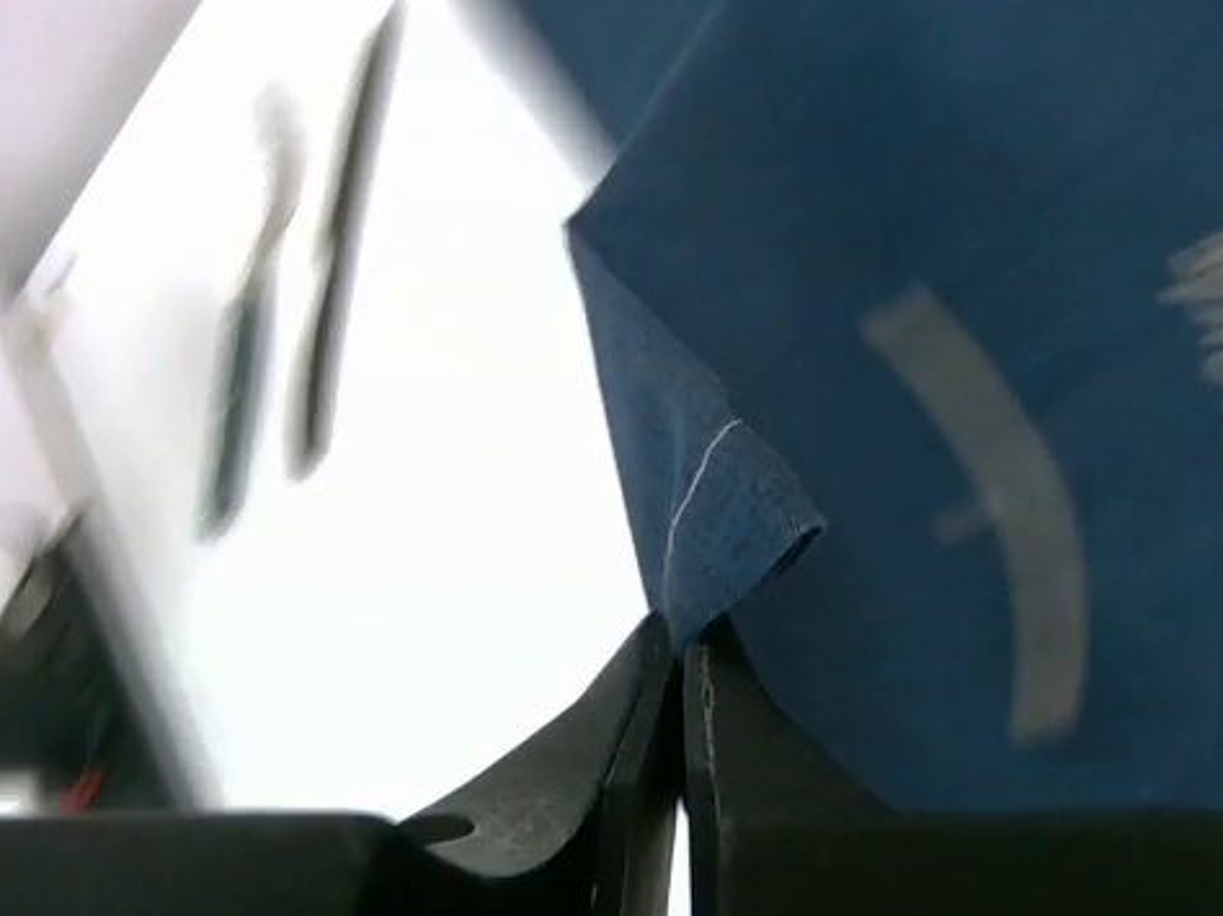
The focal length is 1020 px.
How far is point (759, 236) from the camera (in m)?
0.341
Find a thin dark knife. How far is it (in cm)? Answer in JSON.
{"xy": [321, 365], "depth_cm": 46.2}
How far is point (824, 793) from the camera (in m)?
0.082
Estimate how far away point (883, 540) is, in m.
0.304
